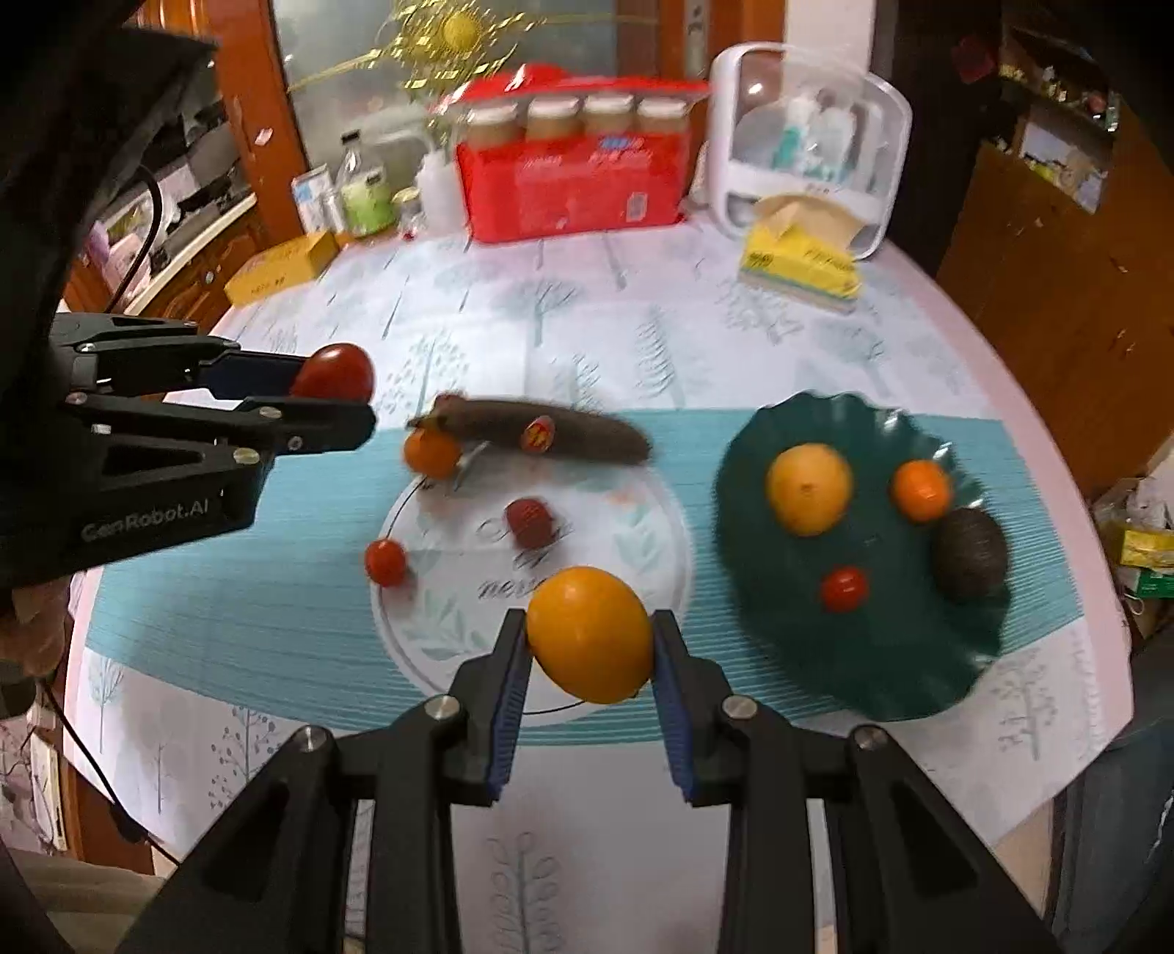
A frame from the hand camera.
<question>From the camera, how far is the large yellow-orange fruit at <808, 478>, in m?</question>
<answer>About 0.235 metres.</answer>
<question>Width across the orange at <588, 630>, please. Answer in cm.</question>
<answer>It measures about 3.0 centimetres.</answer>
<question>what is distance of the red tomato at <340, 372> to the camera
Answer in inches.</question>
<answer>5.0 inches.</answer>
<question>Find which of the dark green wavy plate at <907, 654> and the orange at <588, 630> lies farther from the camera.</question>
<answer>The dark green wavy plate is deeper.</answer>
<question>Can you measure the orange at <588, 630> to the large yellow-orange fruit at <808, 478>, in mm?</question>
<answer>Approximately 188 millimetres.</answer>
